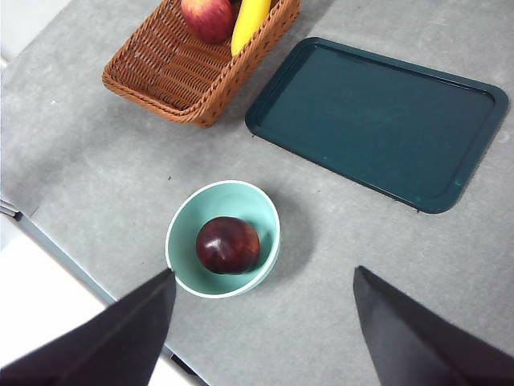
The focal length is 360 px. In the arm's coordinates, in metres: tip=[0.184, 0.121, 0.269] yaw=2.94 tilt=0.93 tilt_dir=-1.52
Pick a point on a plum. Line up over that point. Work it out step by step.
Plum: at (229, 245)
Where the gripper would land: (348, 355)
Gap right in the picture ≈ -0.095 m
Gap up in the picture ≈ 0.091 m
Picture right, in the arm's axes = (cos(yaw), sin(yaw)) = (cos(2.94), sin(2.94)) = (-0.980, 0.200)
Picture up, in the arm's axes = (-sin(yaw), cos(yaw)) = (-0.200, -0.980)
Move = gap right · picture right + gap up · picture up = -0.095 · (-0.980, 0.200) + 0.091 · (-0.200, -0.980) = (0.075, -0.108) m
Goal = tip + move = (0.184, 0.121) + (0.075, -0.108) = (0.259, 0.013) m
Distance to move = √(0.075² + (-0.108)²) = 0.131 m
Already lined up (within 0.02 m)? 0.131 ≥ 0.02, so no
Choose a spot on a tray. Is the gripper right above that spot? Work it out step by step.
Tray: at (377, 121)
Where the gripper would land: (348, 355)
Gap right in the picture ≈ 0.060 m
Gap up in the picture ≈ 0.244 m
Picture right, in the arm's axes = (cos(yaw), sin(yaw)) = (cos(2.94), sin(2.94)) = (-0.980, 0.200)
Picture up, in the arm's axes = (-sin(yaw), cos(yaw)) = (-0.200, -0.980)
Move = gap right · picture right + gap up · picture up = 0.060 · (-0.980, 0.200) + 0.244 · (-0.200, -0.980) = (-0.108, -0.227) m
Goal = tip + move = (0.184, 0.121) + (-0.108, -0.227) = (0.076, -0.106) m
Distance to move = √((-0.108)² + (-0.227)²) = 0.251 m
Lined up (within 0.02 m)? 0.251 ≥ 0.02, so no
